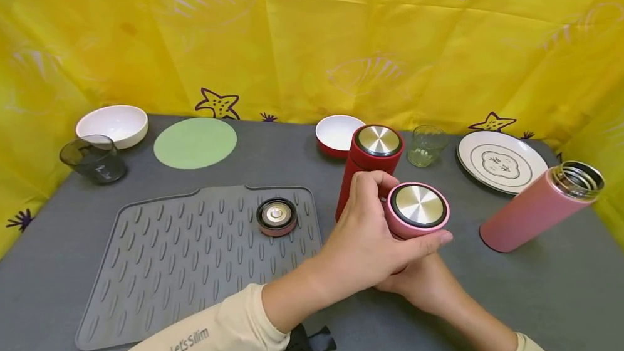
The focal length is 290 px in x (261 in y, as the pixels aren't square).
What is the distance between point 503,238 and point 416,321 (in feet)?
0.692

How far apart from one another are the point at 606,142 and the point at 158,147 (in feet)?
2.911

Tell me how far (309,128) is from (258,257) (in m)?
0.333

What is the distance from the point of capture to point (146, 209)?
0.524 metres

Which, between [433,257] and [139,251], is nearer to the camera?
[433,257]

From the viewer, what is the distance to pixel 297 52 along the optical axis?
517 mm

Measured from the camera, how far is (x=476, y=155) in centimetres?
62.1

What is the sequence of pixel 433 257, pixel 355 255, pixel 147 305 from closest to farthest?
pixel 355 255 → pixel 433 257 → pixel 147 305

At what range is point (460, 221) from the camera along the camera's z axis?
0.520 meters

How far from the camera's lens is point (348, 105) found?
0.612 meters

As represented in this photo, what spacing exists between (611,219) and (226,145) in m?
0.807

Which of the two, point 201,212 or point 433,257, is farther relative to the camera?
point 201,212

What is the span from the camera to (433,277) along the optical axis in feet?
1.194

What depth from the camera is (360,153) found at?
1.118 feet

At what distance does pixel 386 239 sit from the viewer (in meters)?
0.272

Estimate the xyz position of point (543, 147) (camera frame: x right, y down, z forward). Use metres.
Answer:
(0.560, -0.073, 0.649)

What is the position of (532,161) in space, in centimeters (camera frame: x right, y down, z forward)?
(50.2, -3.5, 61.6)

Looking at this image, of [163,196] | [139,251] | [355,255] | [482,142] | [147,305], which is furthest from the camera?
[482,142]

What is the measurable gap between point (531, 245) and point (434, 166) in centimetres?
23.4

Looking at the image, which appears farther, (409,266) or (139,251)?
(139,251)

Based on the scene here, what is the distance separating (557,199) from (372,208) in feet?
0.936

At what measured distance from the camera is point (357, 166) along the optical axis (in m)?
0.350

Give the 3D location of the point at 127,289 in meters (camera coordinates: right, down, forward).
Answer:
(-0.250, 0.173, 0.441)
